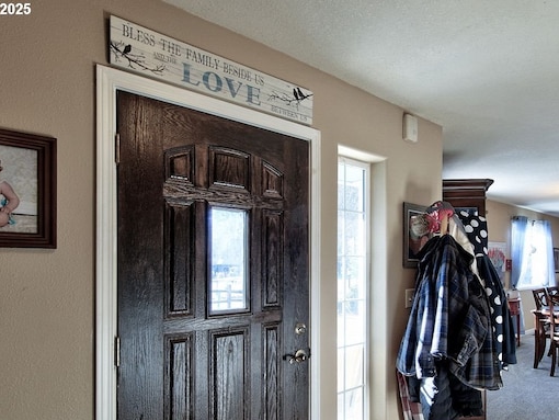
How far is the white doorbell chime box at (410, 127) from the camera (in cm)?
276.2
